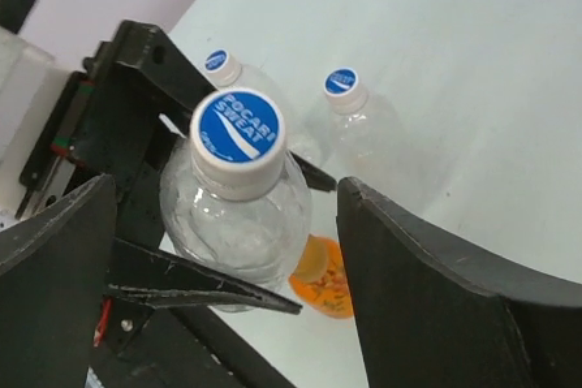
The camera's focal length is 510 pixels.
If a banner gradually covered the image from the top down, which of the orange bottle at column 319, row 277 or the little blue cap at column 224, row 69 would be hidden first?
The little blue cap.
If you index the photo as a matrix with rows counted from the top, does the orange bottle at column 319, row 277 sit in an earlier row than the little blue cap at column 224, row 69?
No.
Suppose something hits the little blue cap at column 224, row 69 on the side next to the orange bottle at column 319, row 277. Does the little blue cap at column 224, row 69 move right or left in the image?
Left.
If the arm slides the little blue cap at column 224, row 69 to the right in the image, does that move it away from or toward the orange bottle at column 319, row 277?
Toward.
